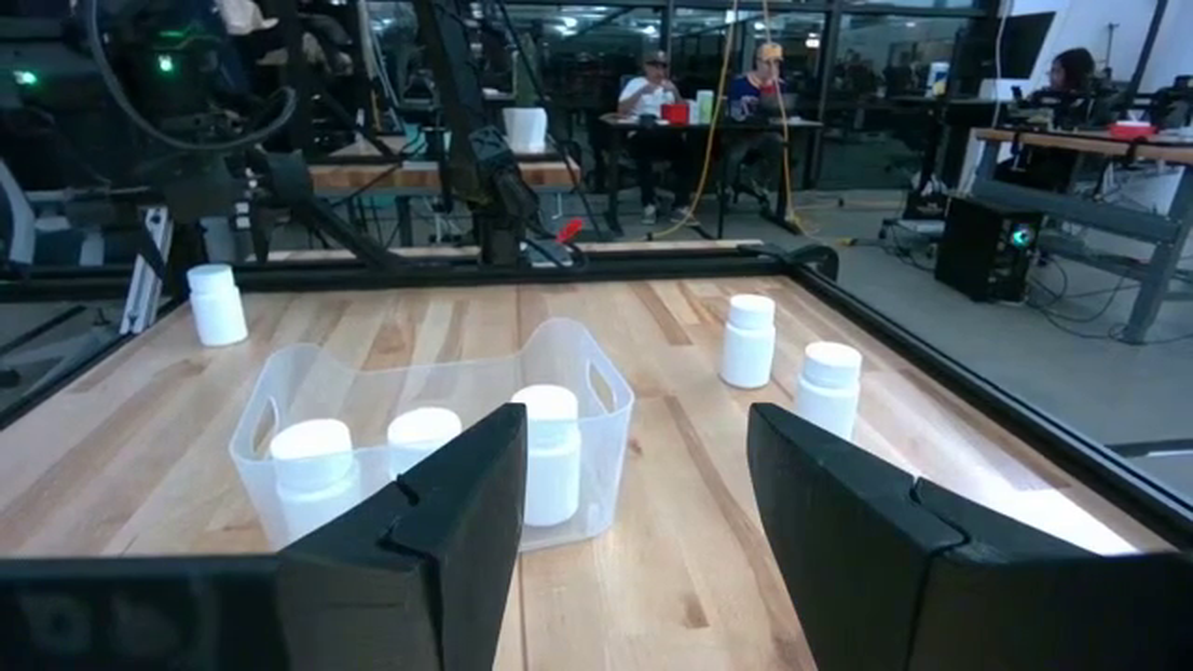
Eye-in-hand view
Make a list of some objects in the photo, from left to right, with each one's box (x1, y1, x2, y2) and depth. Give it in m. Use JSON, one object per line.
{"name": "wooden workbench", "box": [0, 278, 1163, 671], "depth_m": 0.403}
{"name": "white plastic bottle", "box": [186, 265, 248, 347], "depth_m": 0.555}
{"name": "clear plastic bin", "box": [229, 319, 634, 552], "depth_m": 0.382}
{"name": "white plastic bottle", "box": [268, 419, 363, 542], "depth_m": 0.285}
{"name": "white plastic bottle", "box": [388, 406, 462, 477], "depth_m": 0.302}
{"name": "white plastic bottle", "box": [511, 384, 582, 527], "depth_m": 0.311}
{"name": "white plastic bottle", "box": [721, 294, 775, 390], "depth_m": 0.489}
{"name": "white plastic bottle", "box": [796, 343, 863, 440], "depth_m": 0.394}
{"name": "black computer tower", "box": [934, 198, 1042, 302], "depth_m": 3.106}
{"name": "wooden workbench", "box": [975, 129, 1193, 166], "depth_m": 2.663}
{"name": "red bowl", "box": [1109, 123, 1158, 140], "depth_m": 2.807}

